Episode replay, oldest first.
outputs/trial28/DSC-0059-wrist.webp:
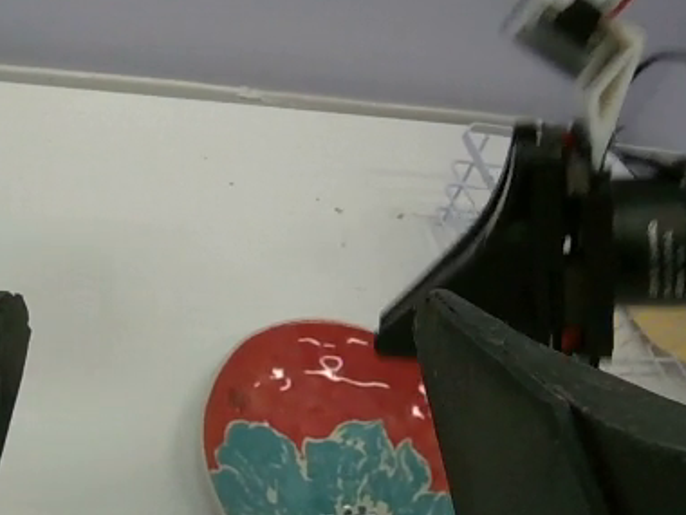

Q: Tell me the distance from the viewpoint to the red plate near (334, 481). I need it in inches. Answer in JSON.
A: {"result_in": 18.7}
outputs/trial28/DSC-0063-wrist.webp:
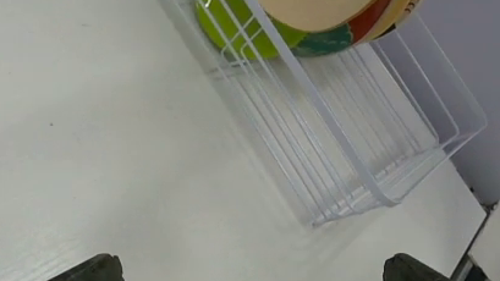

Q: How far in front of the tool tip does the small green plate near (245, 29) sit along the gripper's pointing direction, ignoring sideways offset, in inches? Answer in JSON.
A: {"result_in": 14.7}
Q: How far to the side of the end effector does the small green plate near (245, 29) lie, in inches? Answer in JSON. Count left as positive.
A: {"left_in": 0.8}
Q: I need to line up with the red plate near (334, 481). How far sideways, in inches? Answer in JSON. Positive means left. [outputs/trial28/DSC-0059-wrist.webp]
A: {"left_in": -2.5}
